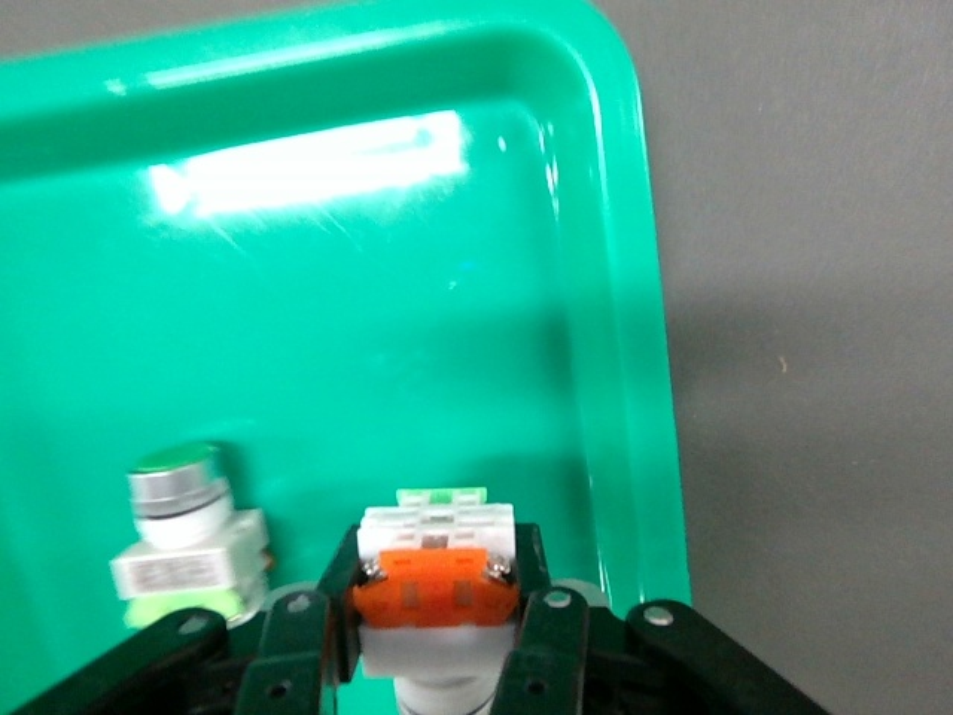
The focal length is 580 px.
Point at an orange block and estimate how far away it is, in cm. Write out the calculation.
Location: (435, 587)
Edges: (353, 589), (514, 585)
Span in pixels = √((514 − 353)² + (589 − 585)²) = 161 px
Real span ≈ 3.6 cm
Depth = focal length × real span ÷ span in pixels = 580 × 3.6 ÷ 161 = 13.0 cm
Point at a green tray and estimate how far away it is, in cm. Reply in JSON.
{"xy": [338, 245], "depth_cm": 19.0}
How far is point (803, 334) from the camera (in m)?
0.20
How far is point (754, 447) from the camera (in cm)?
20.3
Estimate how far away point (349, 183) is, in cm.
18.6
